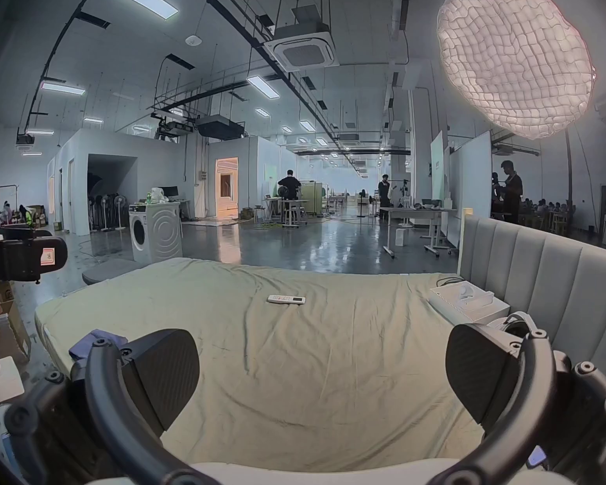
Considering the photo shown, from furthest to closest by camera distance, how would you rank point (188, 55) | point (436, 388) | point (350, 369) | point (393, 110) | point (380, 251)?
point (393, 110), point (188, 55), point (380, 251), point (350, 369), point (436, 388)

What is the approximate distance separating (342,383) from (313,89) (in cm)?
823.6

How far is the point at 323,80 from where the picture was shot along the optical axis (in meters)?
6.023

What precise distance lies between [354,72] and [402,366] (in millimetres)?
7647

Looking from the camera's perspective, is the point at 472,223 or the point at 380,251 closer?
the point at 472,223

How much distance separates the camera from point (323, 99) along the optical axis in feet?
22.182

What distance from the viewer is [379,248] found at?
3772 millimetres

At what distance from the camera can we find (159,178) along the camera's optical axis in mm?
6468

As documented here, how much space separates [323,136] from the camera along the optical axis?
725.7 centimetres

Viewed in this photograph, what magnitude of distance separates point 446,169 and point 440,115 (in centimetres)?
296.9

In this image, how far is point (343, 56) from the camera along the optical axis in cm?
478.4

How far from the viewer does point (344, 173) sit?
23.050 feet

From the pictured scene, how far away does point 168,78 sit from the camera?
4722mm

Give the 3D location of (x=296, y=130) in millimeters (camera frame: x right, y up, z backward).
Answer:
(-269, 4067, -7439)

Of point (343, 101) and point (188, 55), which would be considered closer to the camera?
point (188, 55)

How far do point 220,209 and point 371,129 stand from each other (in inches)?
244.58

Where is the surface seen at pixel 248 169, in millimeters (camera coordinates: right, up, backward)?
(-1939, 2504, -7382)

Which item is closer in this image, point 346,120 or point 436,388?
point 436,388

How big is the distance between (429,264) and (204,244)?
4089 mm

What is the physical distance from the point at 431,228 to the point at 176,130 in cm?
841.8

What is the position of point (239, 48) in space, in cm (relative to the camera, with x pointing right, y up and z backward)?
(-171.9, 476.1, -398.3)

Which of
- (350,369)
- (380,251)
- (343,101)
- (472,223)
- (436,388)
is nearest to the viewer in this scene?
(436,388)

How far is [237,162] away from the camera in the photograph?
7.452 metres
